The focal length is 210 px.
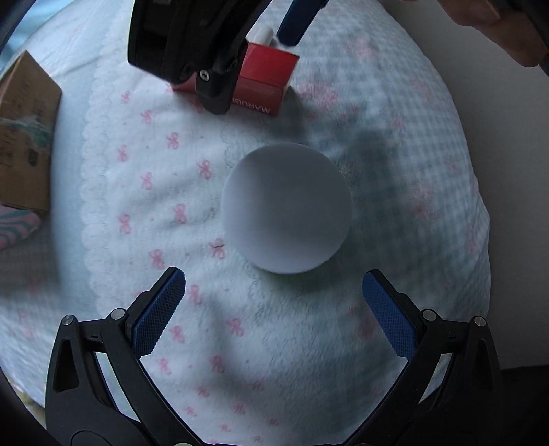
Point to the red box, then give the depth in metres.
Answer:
(264, 74), 0.121 metres

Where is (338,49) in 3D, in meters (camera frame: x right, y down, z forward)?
(0.069, -0.176, 0.174)

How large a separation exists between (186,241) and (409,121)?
237 mm

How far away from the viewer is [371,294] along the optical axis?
0.098 m

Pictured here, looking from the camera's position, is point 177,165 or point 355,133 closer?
point 177,165

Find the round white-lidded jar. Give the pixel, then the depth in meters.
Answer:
(287, 208), 0.099 meters

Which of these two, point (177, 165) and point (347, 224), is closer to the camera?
point (347, 224)

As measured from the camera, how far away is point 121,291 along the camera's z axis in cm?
12.2

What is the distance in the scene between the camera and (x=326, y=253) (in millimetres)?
99

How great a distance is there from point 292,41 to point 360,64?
102mm

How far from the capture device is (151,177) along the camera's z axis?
137 millimetres

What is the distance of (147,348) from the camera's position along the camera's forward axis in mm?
62

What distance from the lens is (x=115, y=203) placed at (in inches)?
5.11

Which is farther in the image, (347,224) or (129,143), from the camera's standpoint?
(129,143)

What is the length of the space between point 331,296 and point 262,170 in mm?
103

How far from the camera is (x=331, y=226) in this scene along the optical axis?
0.101 metres

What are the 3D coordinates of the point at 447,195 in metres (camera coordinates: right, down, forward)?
(0.190, -0.016, 0.175)

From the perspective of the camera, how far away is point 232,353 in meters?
0.127

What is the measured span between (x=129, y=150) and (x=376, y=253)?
0.707 feet
